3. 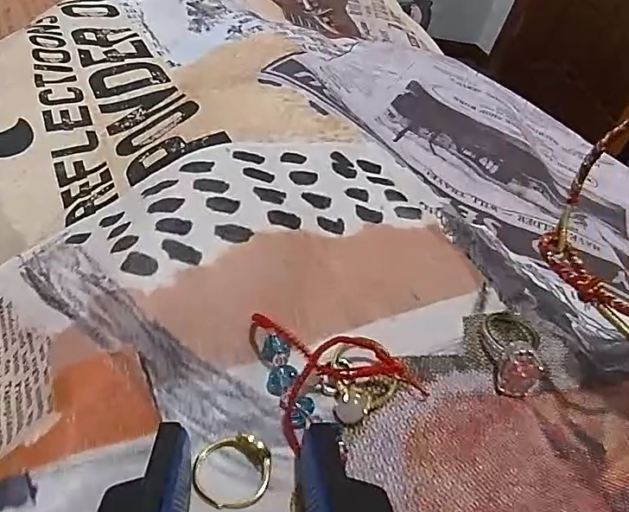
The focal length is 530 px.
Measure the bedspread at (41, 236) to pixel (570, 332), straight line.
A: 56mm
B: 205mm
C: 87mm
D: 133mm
B: 205mm

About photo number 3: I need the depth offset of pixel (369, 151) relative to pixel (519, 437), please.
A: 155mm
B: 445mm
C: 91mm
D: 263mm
C: 91mm

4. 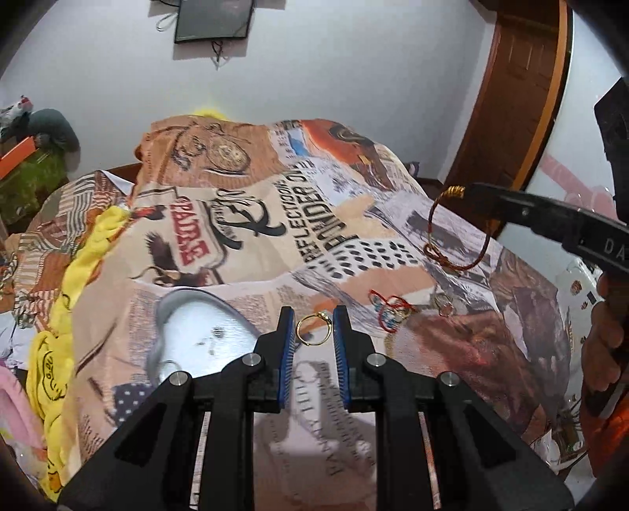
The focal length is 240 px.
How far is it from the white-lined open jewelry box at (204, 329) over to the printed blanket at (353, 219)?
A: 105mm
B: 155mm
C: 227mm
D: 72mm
C: 227mm

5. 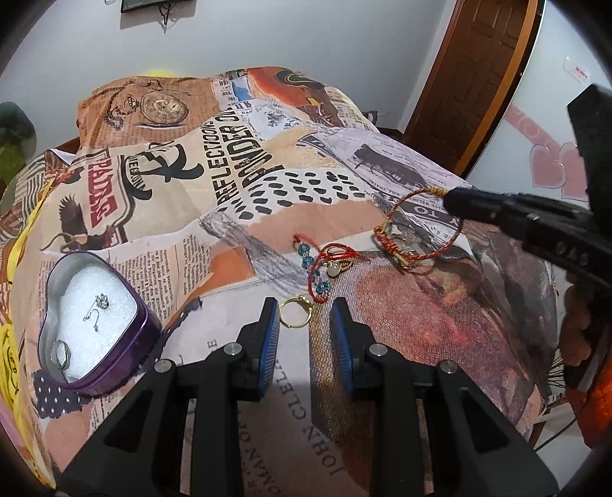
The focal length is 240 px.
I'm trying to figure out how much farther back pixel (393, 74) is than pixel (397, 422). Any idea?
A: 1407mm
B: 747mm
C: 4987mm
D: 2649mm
A: 1407mm

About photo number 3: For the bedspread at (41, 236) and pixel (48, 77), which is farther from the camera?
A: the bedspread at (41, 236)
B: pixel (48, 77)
B: pixel (48, 77)

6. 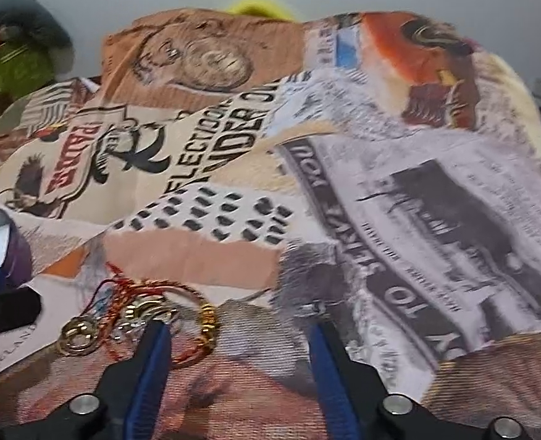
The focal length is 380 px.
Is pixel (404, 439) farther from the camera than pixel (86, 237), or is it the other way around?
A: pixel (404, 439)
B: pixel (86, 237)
B: pixel (86, 237)

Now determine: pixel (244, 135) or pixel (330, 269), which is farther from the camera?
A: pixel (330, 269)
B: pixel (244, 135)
B: pixel (244, 135)

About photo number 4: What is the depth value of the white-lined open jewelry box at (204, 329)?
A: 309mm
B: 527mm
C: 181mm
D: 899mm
C: 181mm

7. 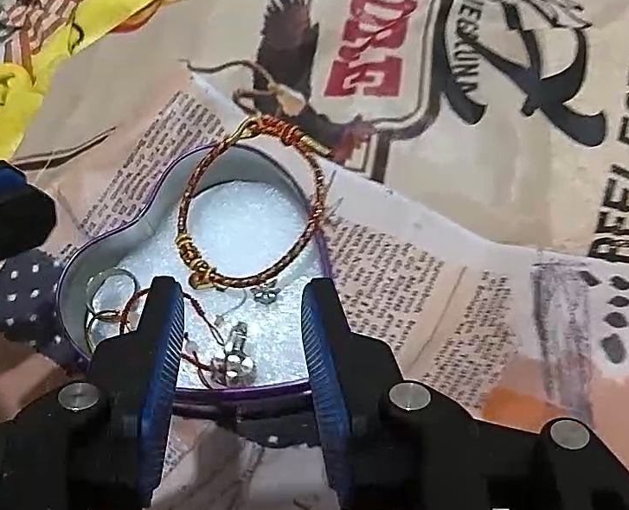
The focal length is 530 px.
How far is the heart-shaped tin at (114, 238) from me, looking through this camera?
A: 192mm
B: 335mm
A: 192mm

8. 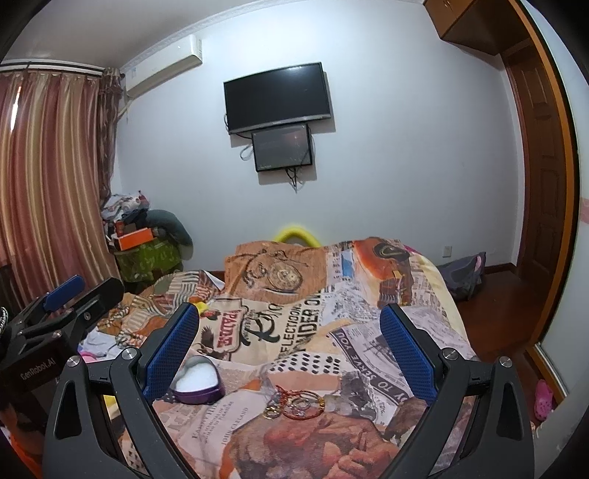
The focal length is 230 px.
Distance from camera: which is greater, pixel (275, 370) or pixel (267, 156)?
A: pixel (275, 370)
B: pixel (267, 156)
B: pixel (267, 156)

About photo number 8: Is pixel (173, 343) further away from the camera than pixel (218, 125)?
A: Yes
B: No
B: No

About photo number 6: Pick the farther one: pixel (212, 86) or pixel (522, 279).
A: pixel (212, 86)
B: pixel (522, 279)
A: pixel (212, 86)

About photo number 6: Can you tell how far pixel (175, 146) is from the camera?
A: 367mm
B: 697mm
A: 367mm

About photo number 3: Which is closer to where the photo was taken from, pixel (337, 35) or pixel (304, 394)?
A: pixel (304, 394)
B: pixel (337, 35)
A: pixel (304, 394)

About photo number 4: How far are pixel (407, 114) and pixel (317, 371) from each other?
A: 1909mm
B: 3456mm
A: 1909mm

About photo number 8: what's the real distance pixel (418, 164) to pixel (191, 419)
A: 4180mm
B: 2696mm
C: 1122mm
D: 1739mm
D: 1739mm

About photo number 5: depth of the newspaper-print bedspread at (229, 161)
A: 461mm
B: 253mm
B: 253mm

